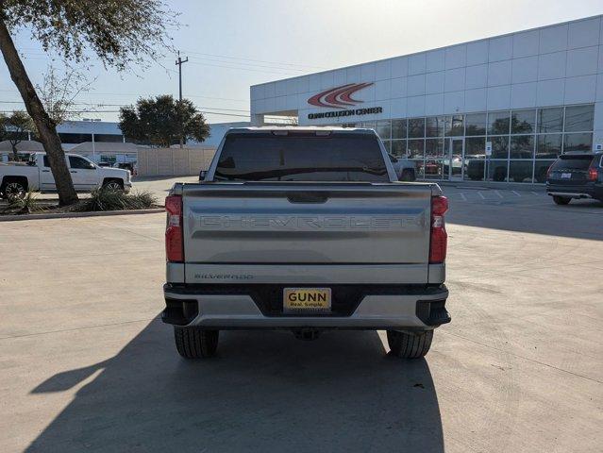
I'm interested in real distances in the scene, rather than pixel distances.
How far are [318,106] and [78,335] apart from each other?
36.6 metres

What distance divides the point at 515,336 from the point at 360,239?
2.49 metres

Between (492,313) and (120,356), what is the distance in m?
4.01

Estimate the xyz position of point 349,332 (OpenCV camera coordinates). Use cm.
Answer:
(49, 109, 550)

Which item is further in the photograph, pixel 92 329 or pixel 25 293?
pixel 25 293

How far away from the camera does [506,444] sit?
329 centimetres

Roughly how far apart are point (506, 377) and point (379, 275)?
1.47 m

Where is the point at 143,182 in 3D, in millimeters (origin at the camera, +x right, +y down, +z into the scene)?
(-10408, -2898, 35344)

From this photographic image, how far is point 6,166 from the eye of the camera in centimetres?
2048

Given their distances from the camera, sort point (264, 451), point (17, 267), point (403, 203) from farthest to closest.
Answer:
point (17, 267) → point (403, 203) → point (264, 451)

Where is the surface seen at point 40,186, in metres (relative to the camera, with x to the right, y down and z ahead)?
(-10.25, -1.57, 20.98)

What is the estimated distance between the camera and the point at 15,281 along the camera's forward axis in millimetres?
7430

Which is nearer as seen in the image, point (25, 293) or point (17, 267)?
point (25, 293)

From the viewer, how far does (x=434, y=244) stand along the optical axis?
3842mm

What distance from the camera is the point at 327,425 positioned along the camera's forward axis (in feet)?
11.5

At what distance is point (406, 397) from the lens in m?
3.94

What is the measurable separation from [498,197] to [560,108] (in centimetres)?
748

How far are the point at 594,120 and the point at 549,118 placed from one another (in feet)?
7.45

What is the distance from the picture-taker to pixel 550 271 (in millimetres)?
8328

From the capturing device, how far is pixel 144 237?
1169 centimetres

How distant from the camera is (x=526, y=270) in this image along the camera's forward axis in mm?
8445

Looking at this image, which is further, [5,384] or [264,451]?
[5,384]

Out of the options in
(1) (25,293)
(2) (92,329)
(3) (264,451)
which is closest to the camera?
(3) (264,451)
